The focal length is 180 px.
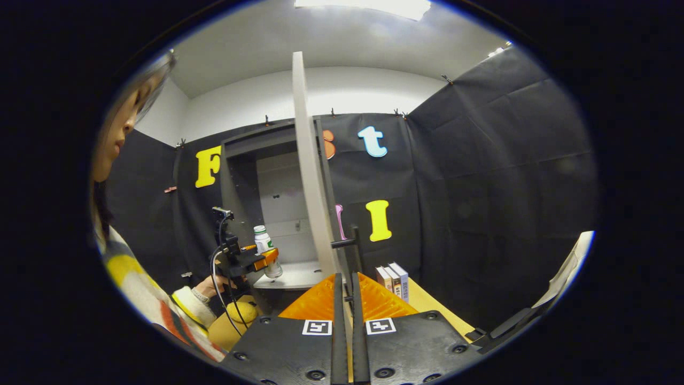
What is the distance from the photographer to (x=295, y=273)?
1.971 ft

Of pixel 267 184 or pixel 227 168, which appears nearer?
pixel 227 168

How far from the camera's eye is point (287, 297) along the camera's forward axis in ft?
2.384

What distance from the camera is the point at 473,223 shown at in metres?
0.676

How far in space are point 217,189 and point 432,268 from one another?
1504mm

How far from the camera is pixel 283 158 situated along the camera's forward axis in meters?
0.765

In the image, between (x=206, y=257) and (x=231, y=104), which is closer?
(x=206, y=257)

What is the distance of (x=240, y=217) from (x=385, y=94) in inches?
60.86

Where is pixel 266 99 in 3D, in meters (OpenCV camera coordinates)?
(-0.623, -0.893, 1.077)

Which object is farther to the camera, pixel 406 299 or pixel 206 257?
pixel 206 257

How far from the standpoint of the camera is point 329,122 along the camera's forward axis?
1074 mm

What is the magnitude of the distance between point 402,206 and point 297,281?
2.650ft

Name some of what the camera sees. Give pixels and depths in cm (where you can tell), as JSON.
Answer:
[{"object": "wooden desk", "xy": [427, 305], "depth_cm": 50.6}, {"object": "door", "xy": [310, 176], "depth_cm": 14.7}, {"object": "bottle", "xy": [262, 239], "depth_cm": 46.1}, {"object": "striped sleeve", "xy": [160, 305]}]

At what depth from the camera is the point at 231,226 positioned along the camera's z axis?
0.469m

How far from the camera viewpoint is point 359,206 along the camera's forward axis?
1.023 m

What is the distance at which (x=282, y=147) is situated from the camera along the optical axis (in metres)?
0.597

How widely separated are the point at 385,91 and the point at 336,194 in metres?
1.206

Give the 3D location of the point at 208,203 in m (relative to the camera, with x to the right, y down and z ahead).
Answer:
(-0.831, 0.046, 0.819)
